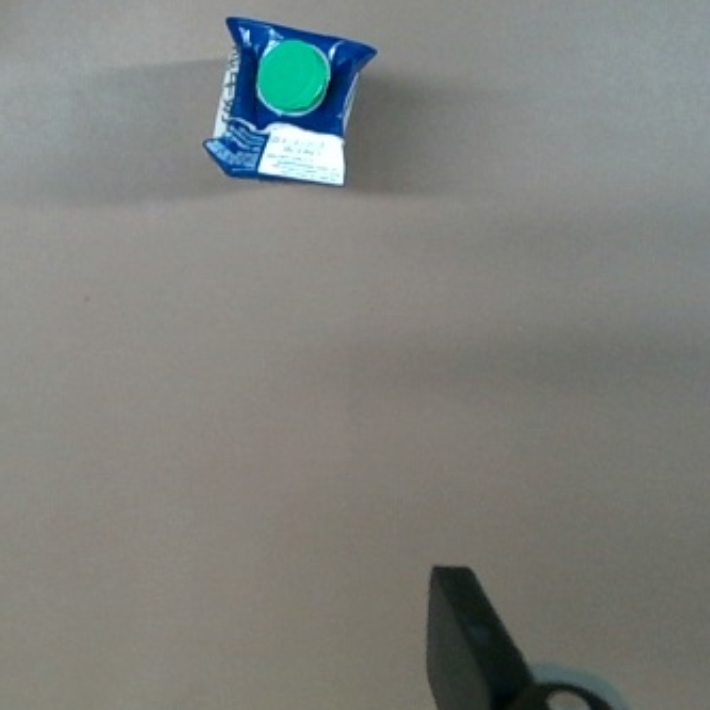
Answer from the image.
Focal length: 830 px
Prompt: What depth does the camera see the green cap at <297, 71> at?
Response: Around 367 mm.

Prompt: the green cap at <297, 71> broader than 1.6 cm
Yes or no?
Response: Yes

